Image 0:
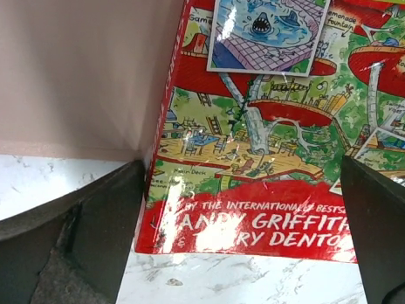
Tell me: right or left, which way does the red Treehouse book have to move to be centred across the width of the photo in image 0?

Left

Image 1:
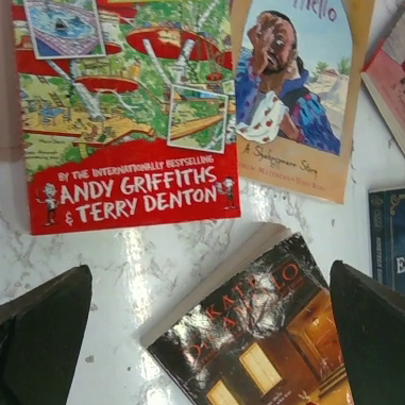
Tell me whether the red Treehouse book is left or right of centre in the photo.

Left

